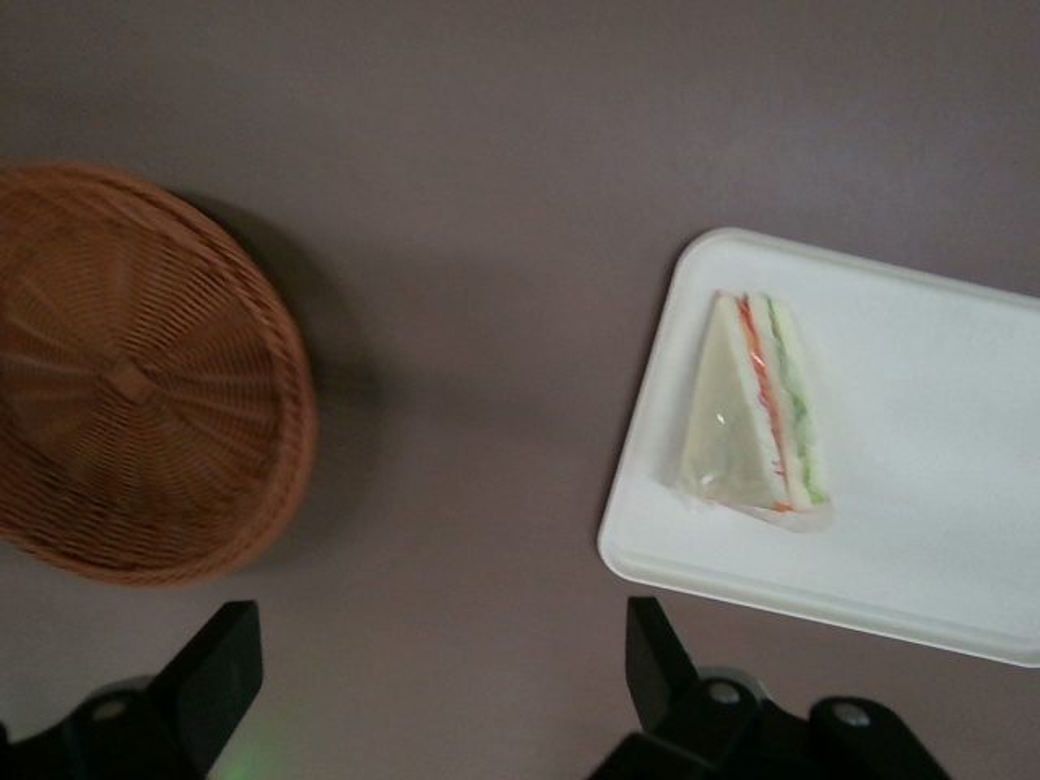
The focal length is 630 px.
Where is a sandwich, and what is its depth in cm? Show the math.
Position in the image: (756, 415)
Edge pixels: (748, 510), (786, 305)
Size in the image = sqrt((786 - 748)**2 + (510 - 305)**2) = 208 px
Real size ~ 14.2 cm
Distance = focal length * real size / size in the image = 630 * 14.2 / 208 = 43.0 cm
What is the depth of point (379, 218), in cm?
42.7
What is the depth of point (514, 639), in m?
0.52
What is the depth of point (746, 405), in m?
0.43
